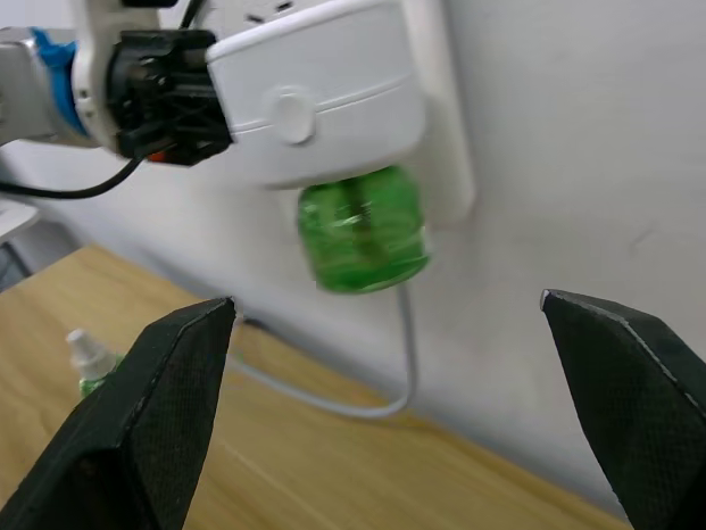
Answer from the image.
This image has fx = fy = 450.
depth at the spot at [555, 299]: 97 millimetres
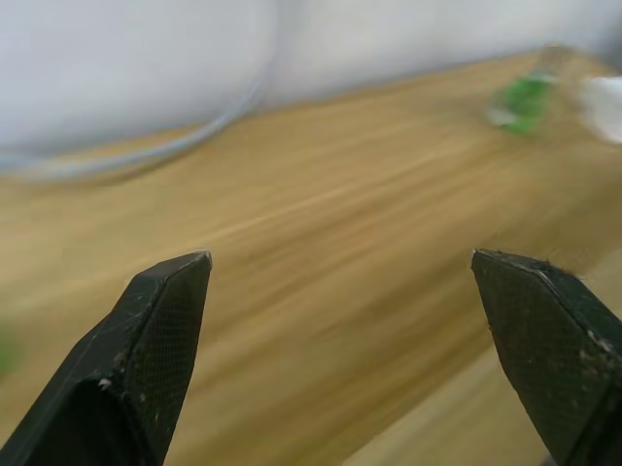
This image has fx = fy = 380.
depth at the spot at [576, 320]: 64 millimetres
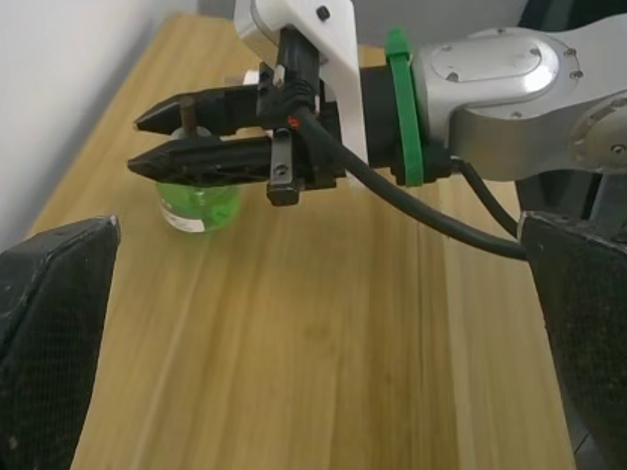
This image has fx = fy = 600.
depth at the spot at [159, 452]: 254 millimetres
